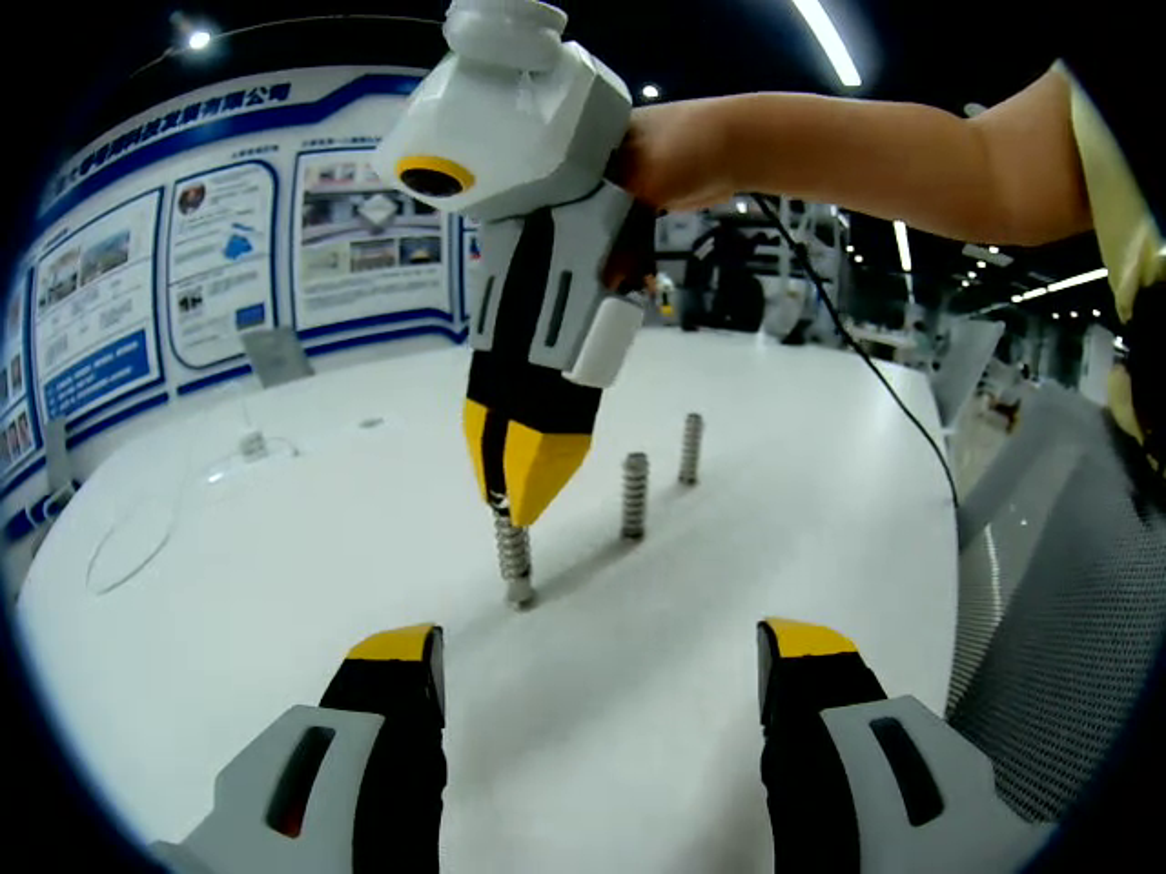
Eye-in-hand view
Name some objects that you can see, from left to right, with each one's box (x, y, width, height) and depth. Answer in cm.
- gray mesh chair: [240, 328, 73, 60]; 109.6 cm
- white information board: [292, 149, 158, 182]; 159.9 cm
- white information board: [461, 222, 25, 93]; 211.5 cm

